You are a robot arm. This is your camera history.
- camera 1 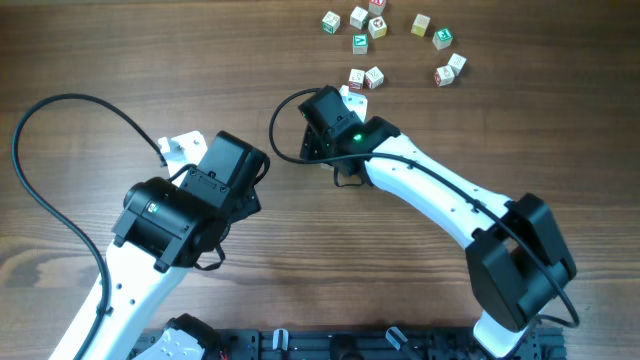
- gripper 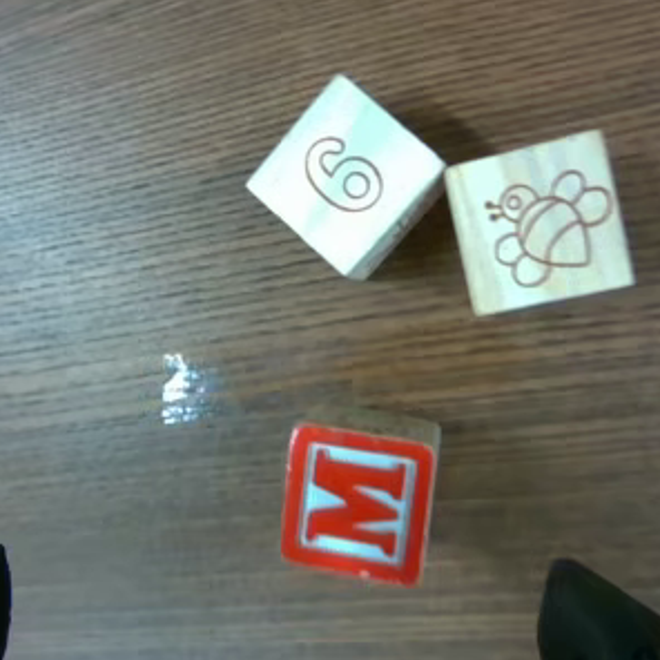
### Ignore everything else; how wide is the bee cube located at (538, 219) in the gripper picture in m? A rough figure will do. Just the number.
0.03

